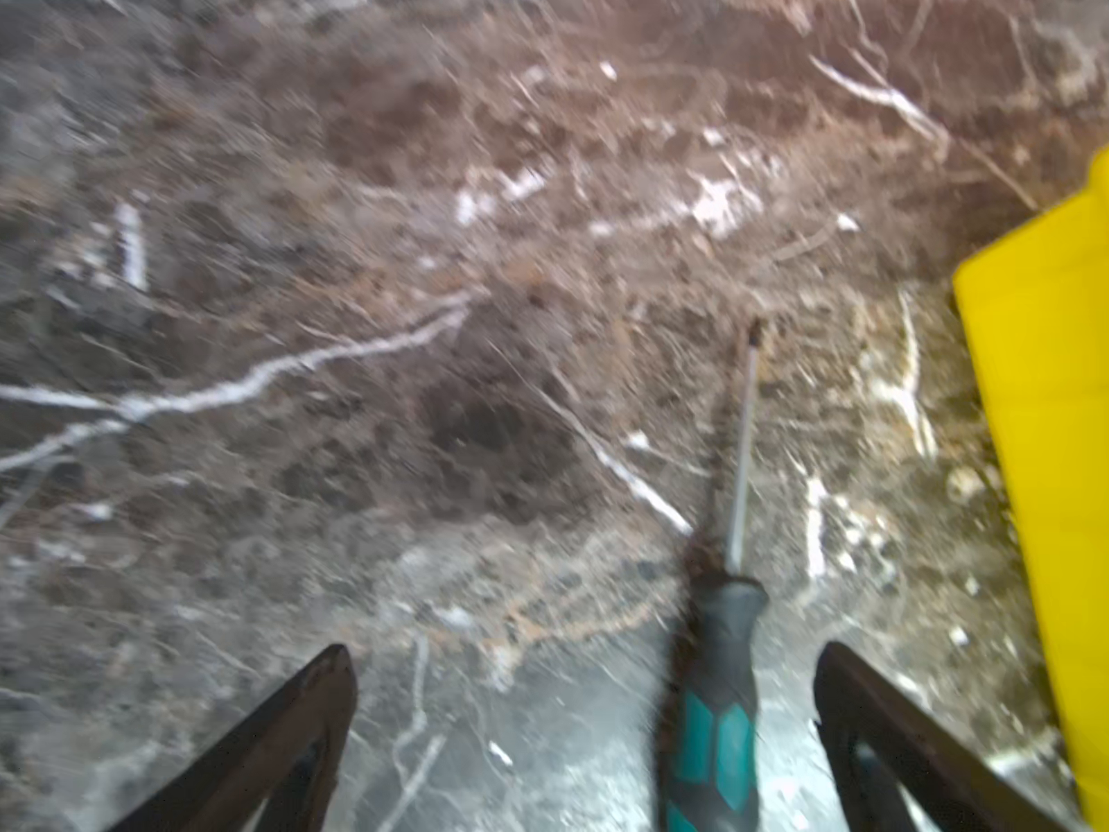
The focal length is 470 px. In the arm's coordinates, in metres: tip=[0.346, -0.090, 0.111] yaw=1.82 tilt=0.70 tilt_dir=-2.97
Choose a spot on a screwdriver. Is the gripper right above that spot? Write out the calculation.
Screwdriver: at (712, 799)
Going straight down, the gripper lands at: (573, 598)
Offset right in the image ≈ 0.044 m
Offset up in the image ≈ -0.055 m
Image right, in the arm's axes = (cos(yaw), sin(yaw)) = (cos(1.82), sin(1.82)) = (-0.247, 0.969)
Image up, in the arm's axes = (-sin(yaw), cos(yaw)) = (-0.969, -0.247)
Move = offset right × image right + offset up × image up = 0.044 × (-0.247, 0.969) + (-0.055) × (-0.969, -0.247) = (0.042, 0.056) m
New position = tip + move = (0.346, -0.090) + (0.042, 0.056) = (0.388, -0.034) m
Distance to move = √(0.042² + 0.056²) = 0.070 m
Lined up (within 0.02 m)? 0.070 ≥ 0.02, so no
